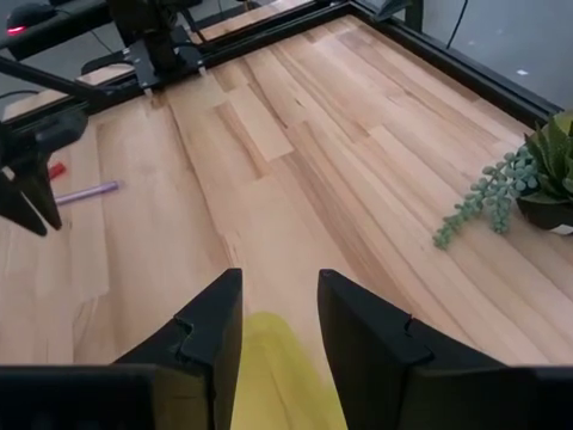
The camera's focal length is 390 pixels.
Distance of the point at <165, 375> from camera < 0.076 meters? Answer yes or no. yes
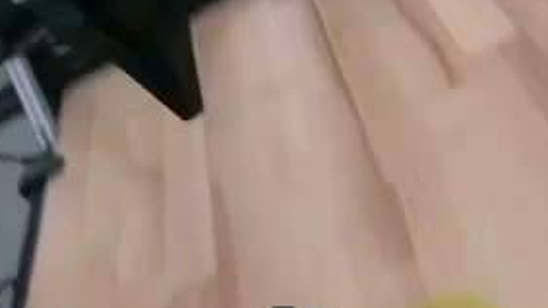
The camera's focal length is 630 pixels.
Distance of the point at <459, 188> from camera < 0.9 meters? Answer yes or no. yes
